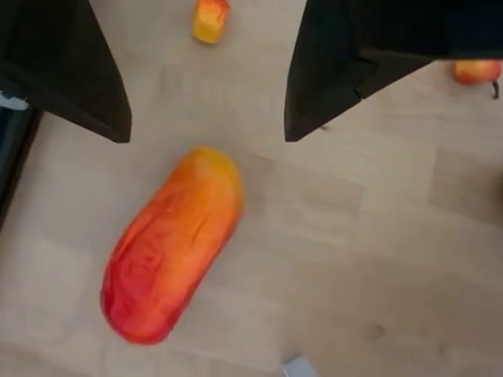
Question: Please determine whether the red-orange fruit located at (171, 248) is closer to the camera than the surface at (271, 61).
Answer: Yes.

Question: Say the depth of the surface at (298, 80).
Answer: 8.7cm.

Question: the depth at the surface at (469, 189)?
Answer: 27.0cm.

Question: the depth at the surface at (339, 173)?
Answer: 25.4cm.

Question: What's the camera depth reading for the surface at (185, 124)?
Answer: 23.9cm.

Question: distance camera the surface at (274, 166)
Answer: 24.7cm.

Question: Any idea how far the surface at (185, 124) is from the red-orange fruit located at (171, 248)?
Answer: 9.7cm.

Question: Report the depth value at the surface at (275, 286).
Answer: 23.8cm.

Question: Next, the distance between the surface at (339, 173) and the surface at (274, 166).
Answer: 5.0cm.

